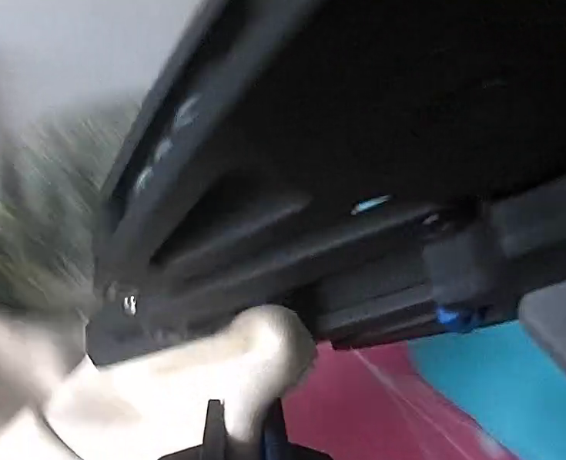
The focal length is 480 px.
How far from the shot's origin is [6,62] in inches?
52.94

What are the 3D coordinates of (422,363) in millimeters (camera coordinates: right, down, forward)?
(81, 74, 258)

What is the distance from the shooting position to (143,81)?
1.68 m

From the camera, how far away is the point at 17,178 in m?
0.32

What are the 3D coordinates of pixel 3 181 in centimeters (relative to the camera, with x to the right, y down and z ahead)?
(-21.0, -4.4, 31.9)

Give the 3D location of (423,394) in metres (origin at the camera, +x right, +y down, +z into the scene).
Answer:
(0.080, 0.089, 0.247)

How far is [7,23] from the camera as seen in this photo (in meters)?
1.30

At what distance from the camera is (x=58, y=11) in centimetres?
138.8

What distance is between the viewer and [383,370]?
0.27 m

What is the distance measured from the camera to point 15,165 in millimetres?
334

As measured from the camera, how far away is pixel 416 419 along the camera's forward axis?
9.25 inches

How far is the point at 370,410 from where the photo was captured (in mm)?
246
